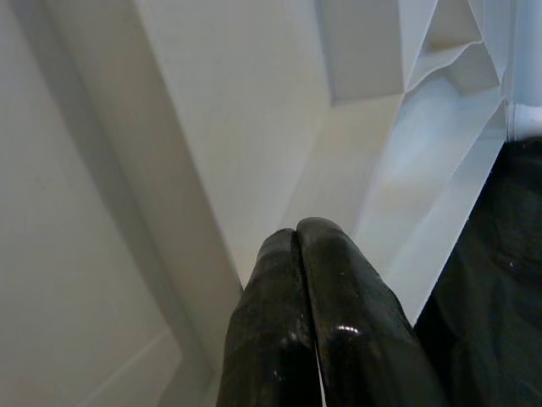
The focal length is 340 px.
How far apart, point to point, are the point at (380, 283) and the point at (246, 299)?
a) 28 millimeters
b) 52 millimeters
c) 97 millimeters
d) 182 millimeters
Answer:
a
Give me the depth of the point at (256, 269).
a) 69 millimeters
b) 40 millimeters
Answer:
a
Compute the depth of the point at (380, 283) in camera coordinates.
a) 101 millimeters
b) 69 millimeters
Answer:
b
Find the distance between the point at (246, 299) and the camera.
a) 63 millimeters
b) 30 millimeters
Answer:
a
What's the 3D distance the point at (128, 244) to the point at (256, 269)?
a) 42 millimeters
b) 12 millimeters
c) 22 millimeters
Answer:
a
